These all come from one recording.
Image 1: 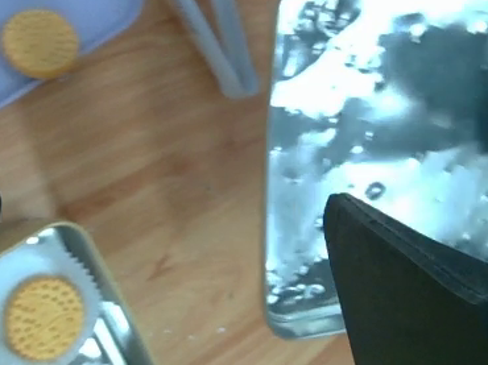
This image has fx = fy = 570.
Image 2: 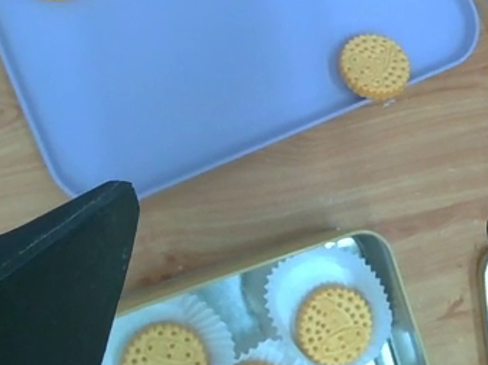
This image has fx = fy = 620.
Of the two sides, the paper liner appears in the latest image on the right.
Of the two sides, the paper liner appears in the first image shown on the left.
